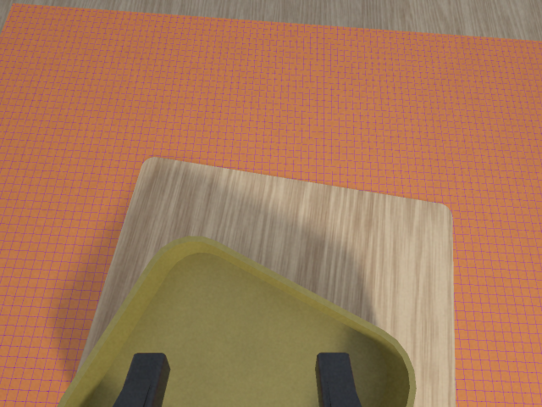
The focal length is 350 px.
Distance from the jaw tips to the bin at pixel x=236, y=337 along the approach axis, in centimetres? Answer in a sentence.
The gripper's remaining advance to be level with the bin at pixel x=236, y=337 is 16.5 centimetres.
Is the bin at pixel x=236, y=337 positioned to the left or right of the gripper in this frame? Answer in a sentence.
Relative to my fingers, the bin at pixel x=236, y=337 is on my left.
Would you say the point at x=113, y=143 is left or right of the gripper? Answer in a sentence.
In this image, the point at x=113, y=143 sits on the gripper's left.
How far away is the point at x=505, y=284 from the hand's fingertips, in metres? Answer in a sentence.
From the fingertips, the distance to the point at x=505, y=284 comes to 0.438 metres.
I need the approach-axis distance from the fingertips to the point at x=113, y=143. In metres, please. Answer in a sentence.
Projected onto the approach axis, the distance from the fingertips to the point at x=113, y=143 comes to 0.368 metres.
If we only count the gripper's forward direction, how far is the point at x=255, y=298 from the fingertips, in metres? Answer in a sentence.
In the gripper's forward direction, the gap from the tips to the point at x=255, y=298 measures 0.202 metres.
